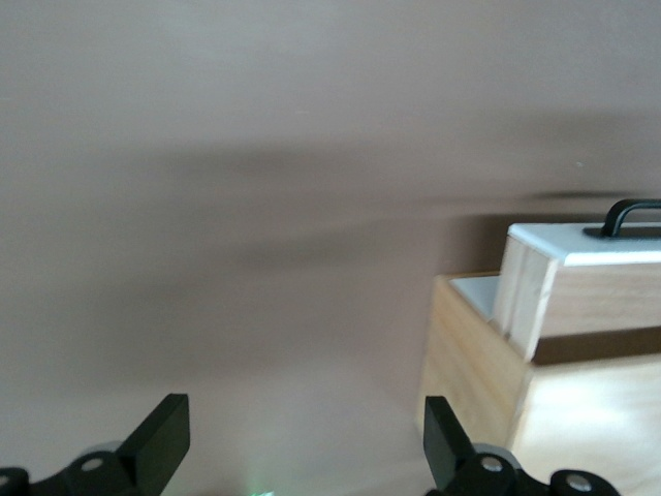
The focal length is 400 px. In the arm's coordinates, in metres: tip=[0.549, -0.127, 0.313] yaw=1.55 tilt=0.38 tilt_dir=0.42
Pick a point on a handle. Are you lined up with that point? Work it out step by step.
Handle: pixel (616, 216)
Going straight down, the gripper lands at: (274, 191)
Gap right in the picture ≈ 0.309 m
Gap up in the picture ≈ -0.005 m
Picture right, in the arm's axes = (cos(yaw), sin(yaw)) = (cos(1.55), sin(1.55)) = (0.021, 1.000)
Picture up, in the arm's axes = (-sin(yaw), cos(yaw)) = (-1.000, 0.021)
Move = gap right × picture right + gap up × picture up = 0.309 × (0.021, 1.000) + (-0.005) × (-1.000, 0.021) = (0.011, 0.309) m
Target = tip + move = (0.549, -0.127) + (0.011, 0.309) = (0.560, 0.182) m
Distance to move = √(0.011² + 0.309²) = 0.309 m
Lined up (within 0.02 m)? 0.309 ≥ 0.02, so no
